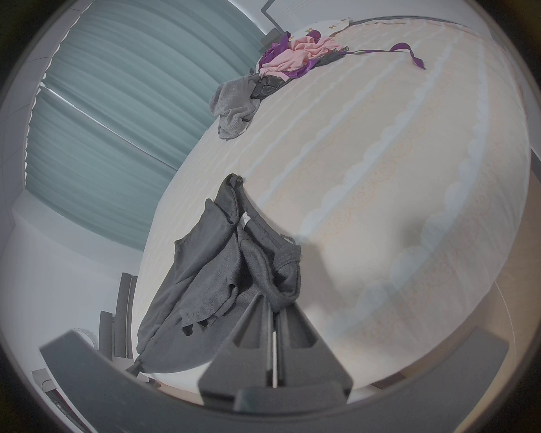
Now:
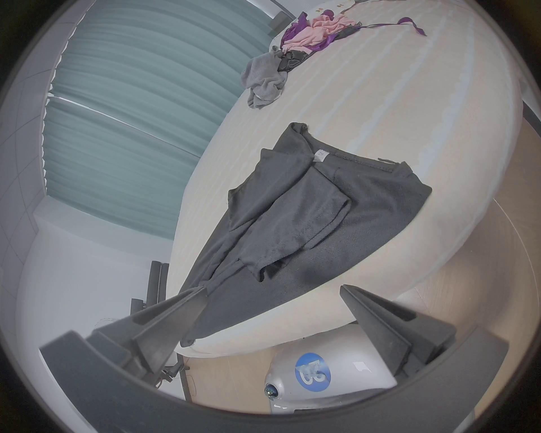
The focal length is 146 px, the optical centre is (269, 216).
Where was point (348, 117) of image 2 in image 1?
[293, 191]
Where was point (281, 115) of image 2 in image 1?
[238, 158]
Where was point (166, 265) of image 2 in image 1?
[135, 280]
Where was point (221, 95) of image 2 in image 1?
[204, 110]
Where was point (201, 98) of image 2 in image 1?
[184, 111]
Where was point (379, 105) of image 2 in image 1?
[334, 181]
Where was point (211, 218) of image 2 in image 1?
[168, 257]
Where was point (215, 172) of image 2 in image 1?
[180, 201]
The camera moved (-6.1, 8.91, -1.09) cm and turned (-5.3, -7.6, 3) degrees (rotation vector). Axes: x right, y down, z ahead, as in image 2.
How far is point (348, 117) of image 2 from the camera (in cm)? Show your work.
In image 1: (293, 191)
Lens distortion: too large to triangulate
Depth ≈ 15.6 cm
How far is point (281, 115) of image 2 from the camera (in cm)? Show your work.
In image 1: (238, 158)
Lens distortion: too large to triangulate
Depth ≈ 29.4 cm
